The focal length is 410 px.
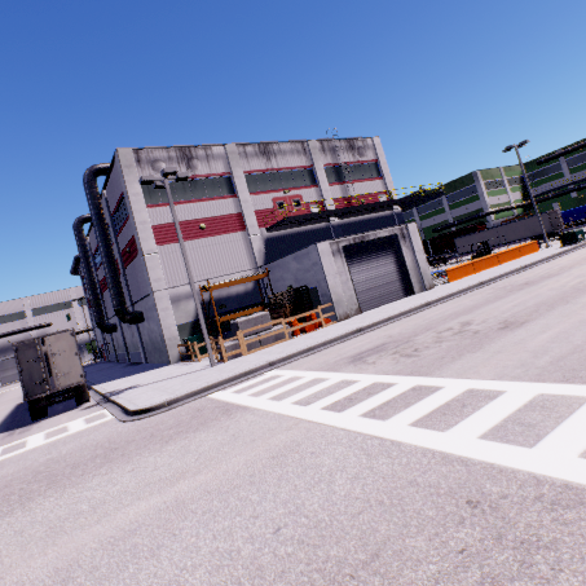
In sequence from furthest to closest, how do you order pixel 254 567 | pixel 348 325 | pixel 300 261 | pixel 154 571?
1. pixel 300 261
2. pixel 348 325
3. pixel 154 571
4. pixel 254 567

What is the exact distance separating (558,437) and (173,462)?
7183mm

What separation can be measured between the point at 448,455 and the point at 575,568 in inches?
96.5

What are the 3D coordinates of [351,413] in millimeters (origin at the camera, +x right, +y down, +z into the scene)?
(1234, 2523, 9087)

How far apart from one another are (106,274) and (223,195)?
416 inches

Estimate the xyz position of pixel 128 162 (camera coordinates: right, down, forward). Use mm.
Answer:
(-11215, -8963, 27471)

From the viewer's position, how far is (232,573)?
4.92 meters

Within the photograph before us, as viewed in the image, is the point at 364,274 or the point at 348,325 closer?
the point at 348,325

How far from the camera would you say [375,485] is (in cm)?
590

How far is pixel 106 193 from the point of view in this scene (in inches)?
1337

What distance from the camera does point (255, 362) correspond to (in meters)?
18.1

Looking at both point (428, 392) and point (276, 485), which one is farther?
point (428, 392)

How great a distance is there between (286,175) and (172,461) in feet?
93.7

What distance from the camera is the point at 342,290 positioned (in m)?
25.1

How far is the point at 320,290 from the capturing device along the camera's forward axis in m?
25.4

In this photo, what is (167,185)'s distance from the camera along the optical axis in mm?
20605

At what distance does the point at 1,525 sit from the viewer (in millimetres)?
8359

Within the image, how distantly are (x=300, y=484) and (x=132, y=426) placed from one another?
29.9ft

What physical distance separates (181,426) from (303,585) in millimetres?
8330

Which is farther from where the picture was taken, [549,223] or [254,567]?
[549,223]

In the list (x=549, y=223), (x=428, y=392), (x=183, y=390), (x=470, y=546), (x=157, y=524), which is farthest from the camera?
(x=549, y=223)

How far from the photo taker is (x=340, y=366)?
13.9 meters

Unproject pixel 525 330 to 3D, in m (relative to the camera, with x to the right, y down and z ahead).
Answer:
(6.55, 1.01, 11.84)
